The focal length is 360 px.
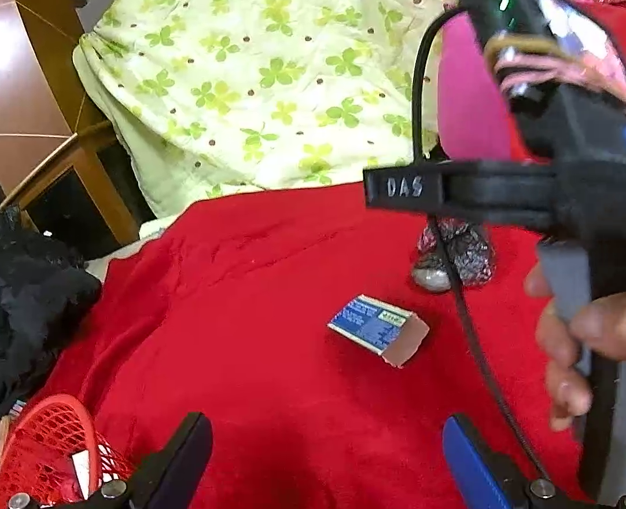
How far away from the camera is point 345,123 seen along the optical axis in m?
0.94

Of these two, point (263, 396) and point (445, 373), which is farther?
point (263, 396)

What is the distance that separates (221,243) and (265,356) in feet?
1.12

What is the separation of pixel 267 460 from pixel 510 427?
231 millimetres

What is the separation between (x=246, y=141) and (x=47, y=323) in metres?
0.67

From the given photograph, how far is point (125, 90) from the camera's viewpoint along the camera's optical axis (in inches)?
34.62

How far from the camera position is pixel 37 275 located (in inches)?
22.07

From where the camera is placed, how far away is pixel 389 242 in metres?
0.55

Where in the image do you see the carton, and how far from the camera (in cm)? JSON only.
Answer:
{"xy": [377, 321], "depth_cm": 35.0}

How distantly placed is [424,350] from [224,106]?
907 mm

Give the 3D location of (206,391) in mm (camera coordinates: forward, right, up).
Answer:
(412, -138, -169)

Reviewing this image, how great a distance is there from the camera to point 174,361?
0.49 m

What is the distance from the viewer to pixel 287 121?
38.40 inches

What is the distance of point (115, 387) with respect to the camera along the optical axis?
48.5cm

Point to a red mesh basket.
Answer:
[48, 446]

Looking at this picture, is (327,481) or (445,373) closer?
(327,481)

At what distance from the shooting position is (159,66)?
0.92 meters

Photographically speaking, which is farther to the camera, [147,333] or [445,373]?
[147,333]

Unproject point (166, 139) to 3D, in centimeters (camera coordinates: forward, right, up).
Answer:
(93.0, -41.9, 34.8)
